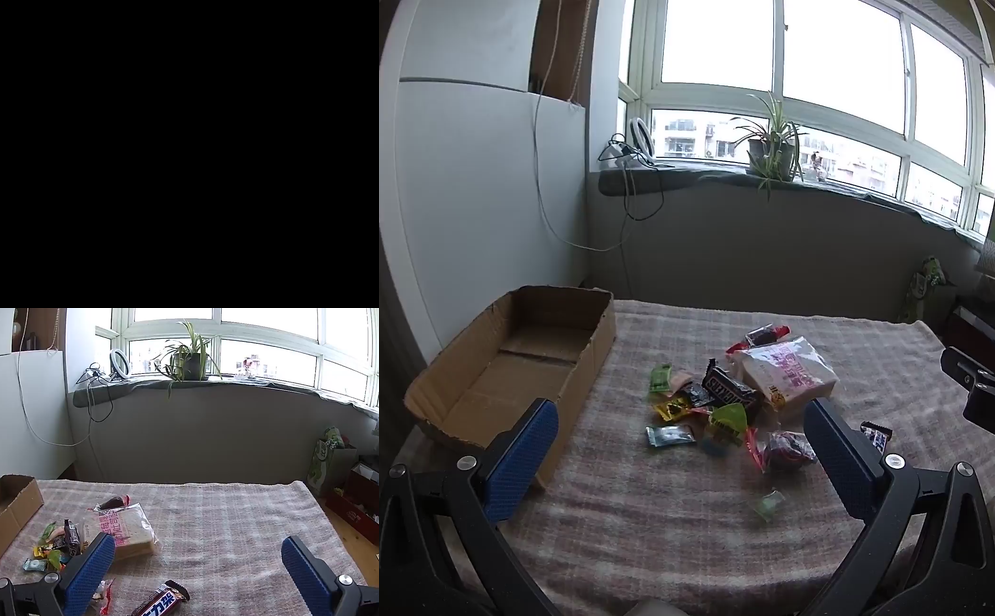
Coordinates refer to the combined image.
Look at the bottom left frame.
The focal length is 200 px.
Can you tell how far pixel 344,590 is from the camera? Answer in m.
0.048 metres.

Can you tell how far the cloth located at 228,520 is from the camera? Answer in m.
0.335 metres.

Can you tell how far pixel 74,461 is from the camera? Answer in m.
0.859 metres.

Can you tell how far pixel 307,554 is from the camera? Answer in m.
0.075 metres.

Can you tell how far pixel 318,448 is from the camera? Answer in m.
0.766 metres.

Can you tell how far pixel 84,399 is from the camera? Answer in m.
0.747 metres.

